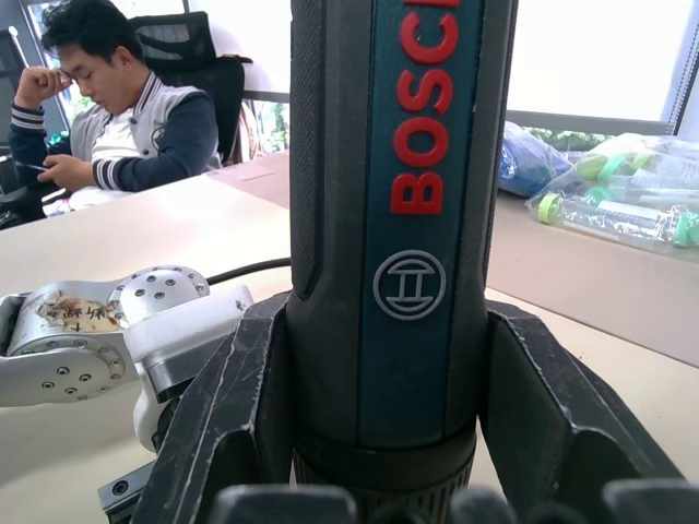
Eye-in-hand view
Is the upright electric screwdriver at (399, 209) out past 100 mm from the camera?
No.

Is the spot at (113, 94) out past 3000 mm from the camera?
No.

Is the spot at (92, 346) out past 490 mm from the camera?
No.

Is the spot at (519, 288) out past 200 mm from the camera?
Yes.

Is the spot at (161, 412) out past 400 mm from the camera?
No.

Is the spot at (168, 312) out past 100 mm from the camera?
Yes.

